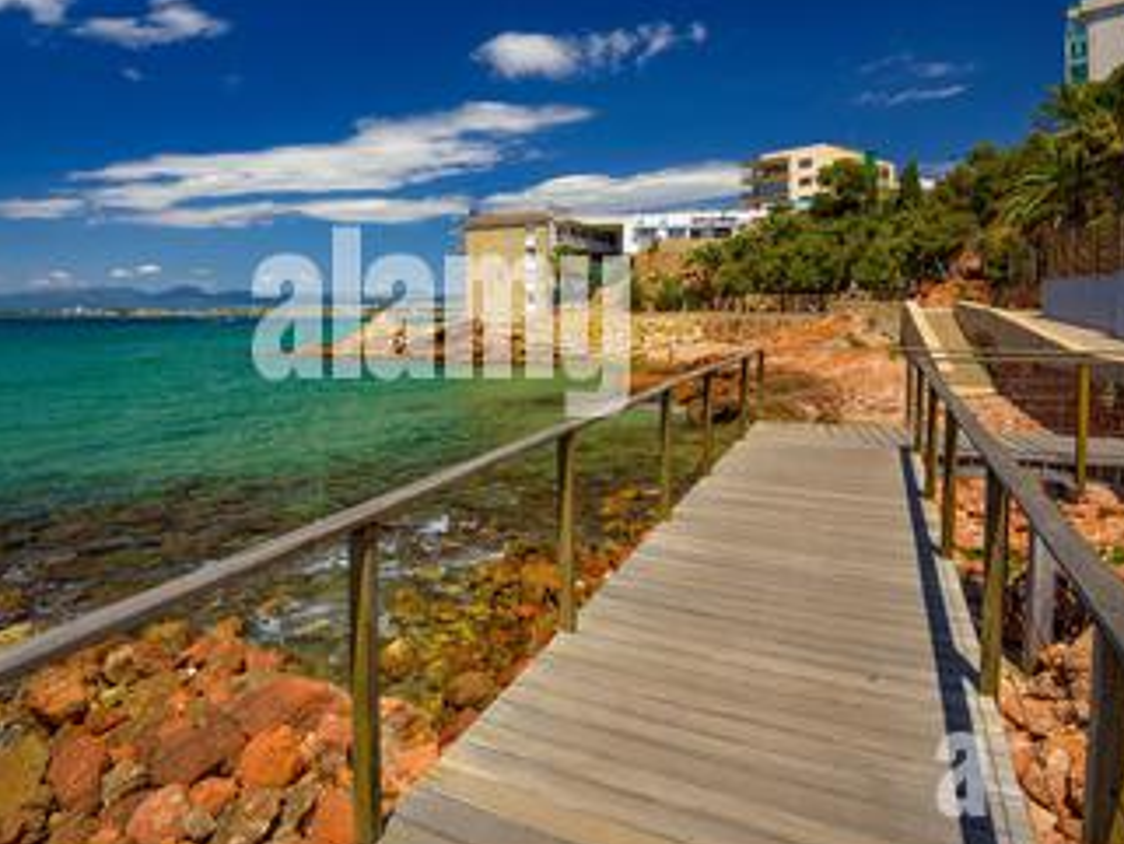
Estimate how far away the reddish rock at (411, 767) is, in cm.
492.6
